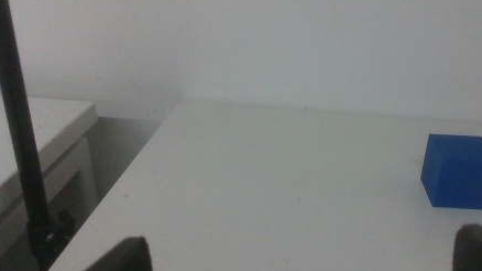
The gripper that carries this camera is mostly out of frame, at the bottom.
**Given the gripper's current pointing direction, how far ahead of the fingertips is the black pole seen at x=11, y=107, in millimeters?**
322

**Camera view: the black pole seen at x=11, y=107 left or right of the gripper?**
left

